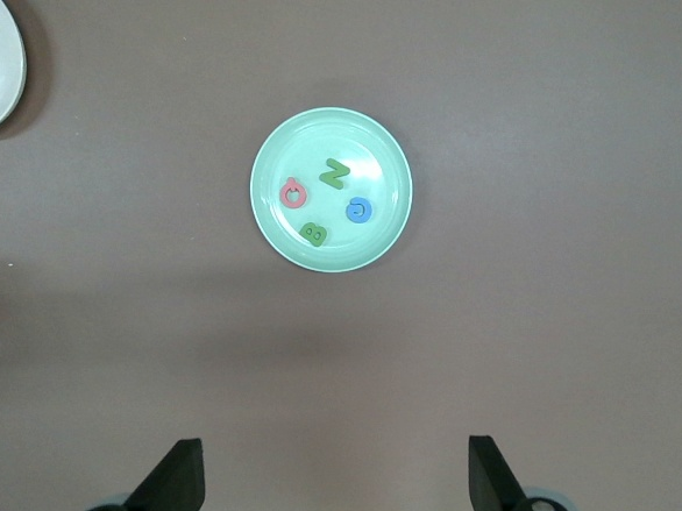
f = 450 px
Is 40 inches more than the distance from the fingertips to the mint green plate at (331, 185)? Reply YES or NO.
YES

